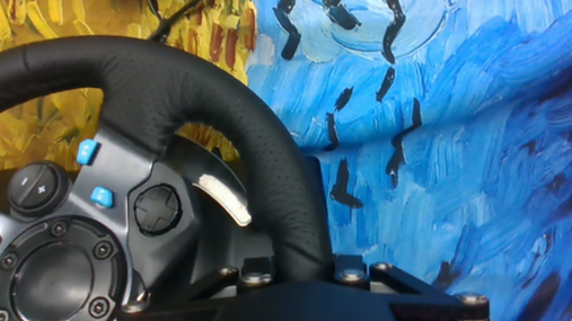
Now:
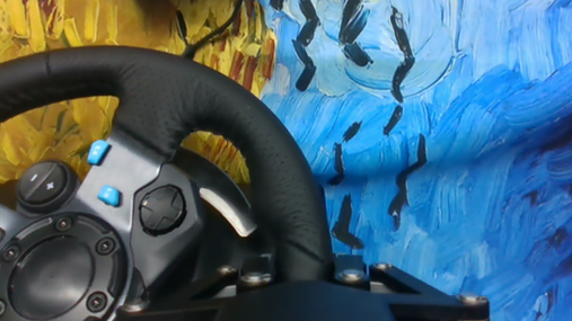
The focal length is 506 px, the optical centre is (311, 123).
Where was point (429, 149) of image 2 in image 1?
[424, 112]
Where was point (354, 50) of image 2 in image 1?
[340, 12]
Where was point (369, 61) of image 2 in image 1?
[357, 23]
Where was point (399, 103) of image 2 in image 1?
[391, 64]
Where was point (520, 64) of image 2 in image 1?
[517, 15]
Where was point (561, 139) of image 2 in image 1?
[560, 88]
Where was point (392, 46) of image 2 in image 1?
[380, 5]
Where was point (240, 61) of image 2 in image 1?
[220, 34]
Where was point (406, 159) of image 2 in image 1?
[401, 124]
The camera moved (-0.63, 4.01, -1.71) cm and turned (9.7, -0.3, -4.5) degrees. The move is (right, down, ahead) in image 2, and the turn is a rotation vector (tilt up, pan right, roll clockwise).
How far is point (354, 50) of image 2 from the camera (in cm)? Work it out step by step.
Match in image 1: (340, 12)
Lens distortion: small
Without the rotation = (340, 12) rotated by (-9.7, 0.3, 4.5) degrees = (347, 102)
Disparity in y = 102 - 50 = 52 px
Pixels from centre = 102 - 123 = -21 px
Depth = (focal length · move down - pixels from centre · move ahead) / disparity = (506 · 4.01 - (-21) · (-1.71)) / 52 = (2029.06 - 35.91) / 52 = 1993.15 / 52 = 38.3 cm
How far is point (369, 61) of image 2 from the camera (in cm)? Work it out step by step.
Match in image 1: (357, 23)
Lens distortion: small
Without the rotation = (357, 23) rotated by (-9.7, 0.3, 4.5) degrees = (363, 114)
Disparity in y = 114 - 61 = 53 px
Pixels from centre = 114 - 123 = -9 px
Depth = (focal length · move down - pixels from centre · move ahead) / disparity = (506 · 4.01 - (-9) · (-1.71)) / 53 = (2029.06 - 15.39) / 53 = 2013.67 / 53 = 38.0 cm
